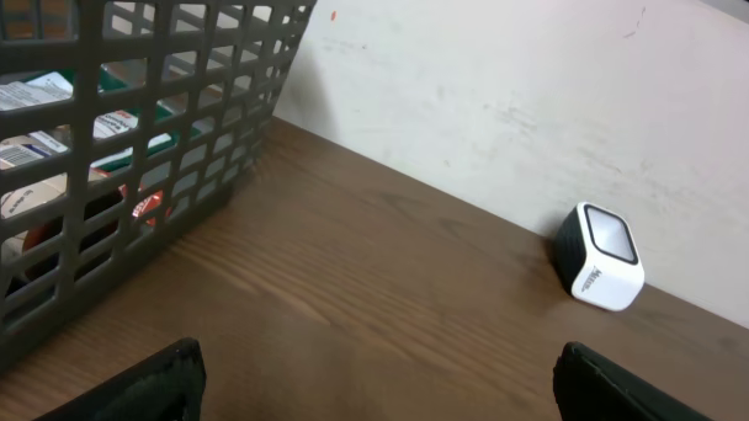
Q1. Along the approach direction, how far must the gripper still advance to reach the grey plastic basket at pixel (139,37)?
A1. 0.104 metres

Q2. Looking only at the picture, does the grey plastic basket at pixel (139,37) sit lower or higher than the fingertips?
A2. higher

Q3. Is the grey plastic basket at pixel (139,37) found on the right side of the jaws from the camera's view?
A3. nope

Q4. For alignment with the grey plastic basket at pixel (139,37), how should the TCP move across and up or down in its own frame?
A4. 0.097 metres left, 0.069 metres up

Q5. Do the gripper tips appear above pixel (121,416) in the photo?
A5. yep

